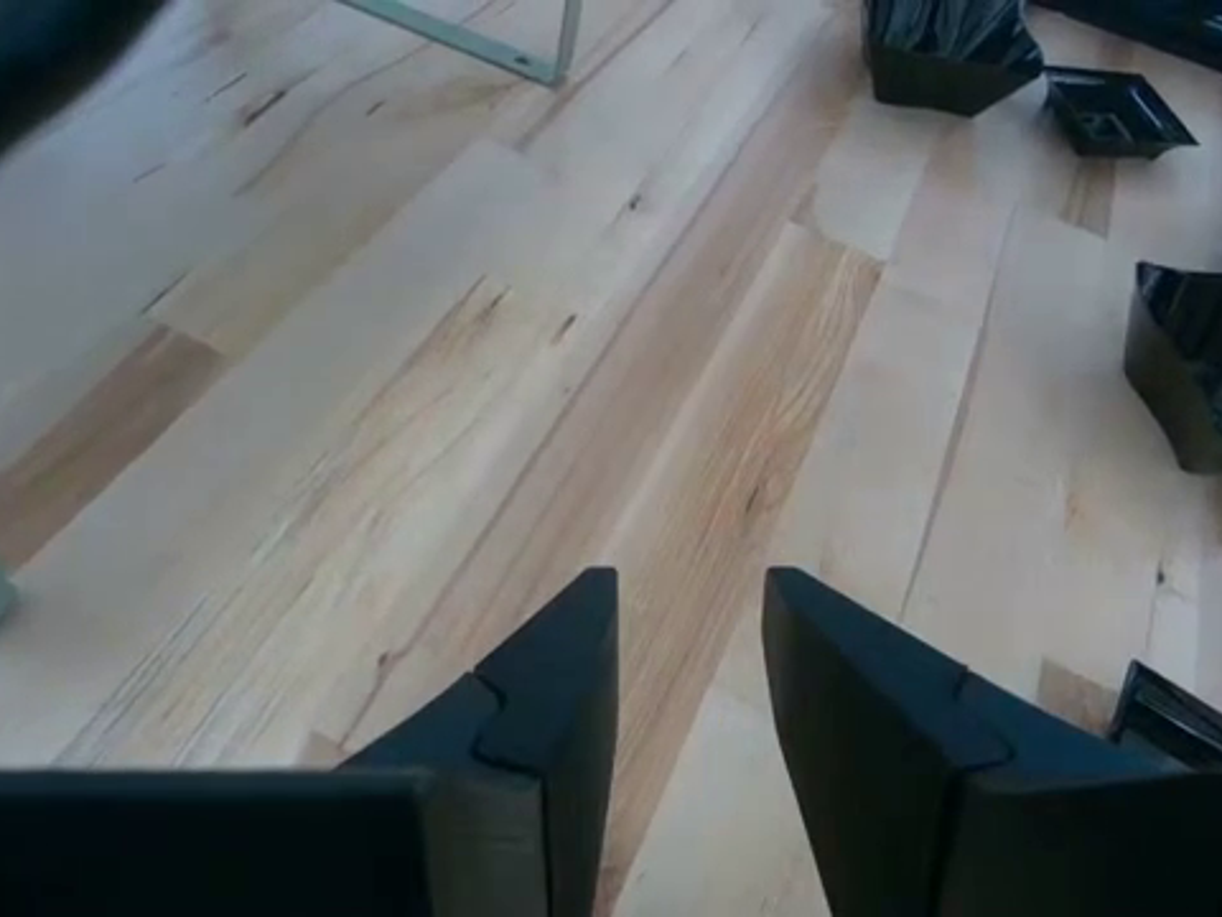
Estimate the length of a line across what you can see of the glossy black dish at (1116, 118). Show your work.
True size ≈ 6.4 cm
Edge pixels: (1051, 111), (1178, 116)
Size in the image = √((1178 − 1051)² + (116 − 111)²) = 127 px
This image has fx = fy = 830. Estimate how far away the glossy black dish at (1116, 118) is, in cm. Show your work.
Depth = focal length × true size ÷ size in the image = 830 × 6.4 ÷ 127 = 41.8 cm
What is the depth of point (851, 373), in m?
0.298
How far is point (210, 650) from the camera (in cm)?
20.9
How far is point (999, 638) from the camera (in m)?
0.246
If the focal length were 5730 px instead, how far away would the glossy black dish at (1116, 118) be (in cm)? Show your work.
Depth = focal length × true size ÷ size in the image = 5730 × 6.4 ÷ 127 = 288.8 cm
